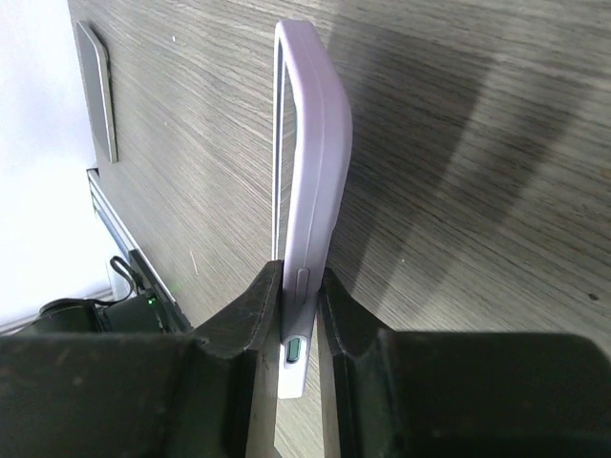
* **depth to the lavender case at [313, 172]:** 8.4 cm.
* **the point at [571, 183] depth value:** 10.0 cm.
* **the point at [434, 226] depth estimate:** 13.7 cm.
